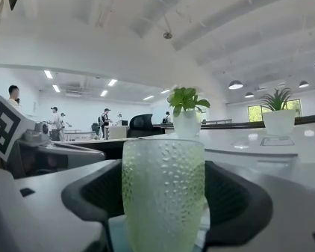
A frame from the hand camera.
The segment joining the cup at x=163, y=199 and the spot at pixel x=182, y=131 has a length of 0.22 meters.
Looking through the camera, the spot at pixel x=71, y=98 is about 4.69 meters away.
As the crow flies, the spot at pixel x=125, y=70 to the spot at pixel x=151, y=55 is 1.00 meters.
Taking depth into account, the spot at pixel x=234, y=19 and the spot at pixel x=155, y=15 are 2.01 meters apart.
The estimated distance from the spot at pixel x=132, y=162 to the spot at pixel x=71, y=98 is 6.37 meters.
